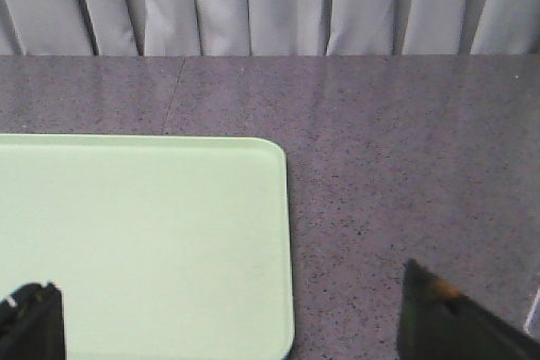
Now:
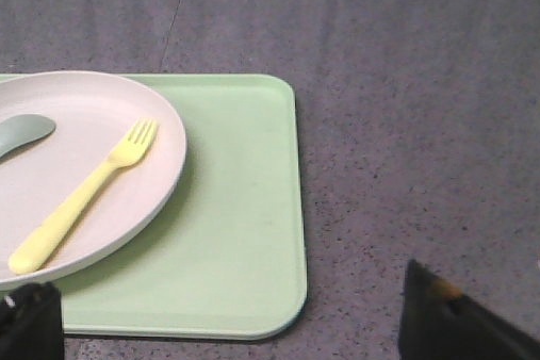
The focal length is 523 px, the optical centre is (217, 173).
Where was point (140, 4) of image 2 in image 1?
[145, 72]
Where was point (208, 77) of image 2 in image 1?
[206, 139]
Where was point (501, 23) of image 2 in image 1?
[475, 96]
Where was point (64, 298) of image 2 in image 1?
[67, 341]
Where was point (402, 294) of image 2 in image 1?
[381, 341]
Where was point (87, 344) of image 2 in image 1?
out of view
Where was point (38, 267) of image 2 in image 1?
hidden
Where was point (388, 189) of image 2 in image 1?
[370, 244]
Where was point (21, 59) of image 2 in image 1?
[34, 119]
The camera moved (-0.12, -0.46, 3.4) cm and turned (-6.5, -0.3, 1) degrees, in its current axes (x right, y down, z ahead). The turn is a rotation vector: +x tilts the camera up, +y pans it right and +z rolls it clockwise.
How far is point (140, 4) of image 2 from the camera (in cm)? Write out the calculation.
Same point in image 1: (145, 72)
Lens distortion: small
Without the rotation = (145, 72) rotated by (6.5, 0.3, -1) degrees = (143, 10)
Parallax in y = 10 - 4 = 6 px, too small to triangulate
Depth by eye ≈ 63.2 cm
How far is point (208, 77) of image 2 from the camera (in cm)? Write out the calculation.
Same point in image 1: (206, 139)
Lens distortion: small
Without the rotation = (206, 139) rotated by (6.5, 0.3, -1) degrees = (207, 79)
Parallax in y = 79 - 77 = 2 px, too small to triangulate
Depth by eye ≈ 48.2 cm
